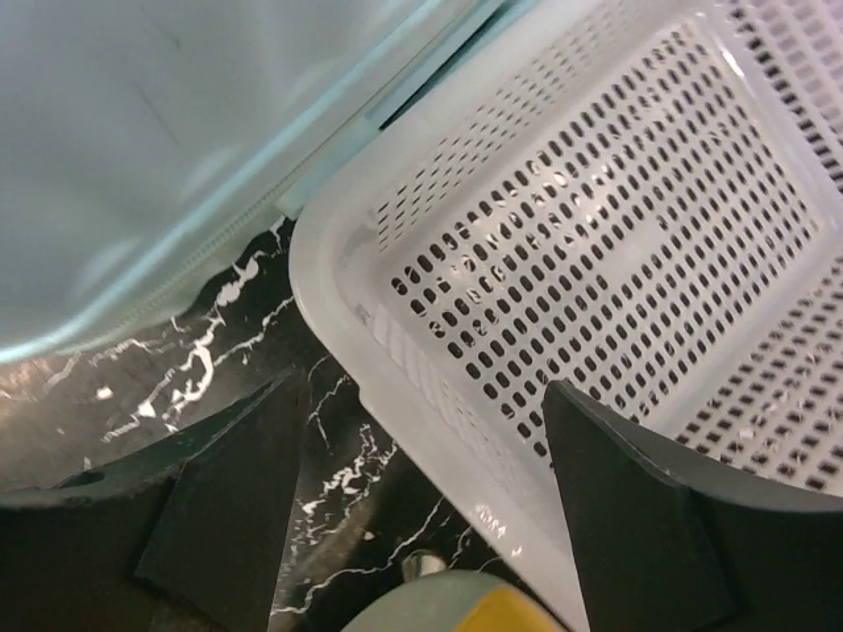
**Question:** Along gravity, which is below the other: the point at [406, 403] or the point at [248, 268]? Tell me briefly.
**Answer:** It's the point at [248, 268].

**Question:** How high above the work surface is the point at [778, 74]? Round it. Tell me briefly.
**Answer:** It's 0.02 m up.

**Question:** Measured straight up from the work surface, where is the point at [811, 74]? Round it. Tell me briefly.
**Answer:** Its height is 0.03 m.

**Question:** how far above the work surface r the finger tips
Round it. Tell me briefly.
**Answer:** The drop is 0.14 m.

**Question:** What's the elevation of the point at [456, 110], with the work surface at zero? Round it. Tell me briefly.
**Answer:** Its height is 0.10 m.

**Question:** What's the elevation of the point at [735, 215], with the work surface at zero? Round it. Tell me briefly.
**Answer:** Its height is 0.00 m.

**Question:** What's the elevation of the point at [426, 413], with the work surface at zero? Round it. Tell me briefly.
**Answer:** Its height is 0.10 m.

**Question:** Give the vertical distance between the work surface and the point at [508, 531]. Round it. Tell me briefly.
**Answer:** Its height is 0.10 m.

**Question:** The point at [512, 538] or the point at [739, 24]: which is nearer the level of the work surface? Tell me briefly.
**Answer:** It's the point at [739, 24].

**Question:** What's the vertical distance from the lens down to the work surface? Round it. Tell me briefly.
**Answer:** It's 0.28 m up.

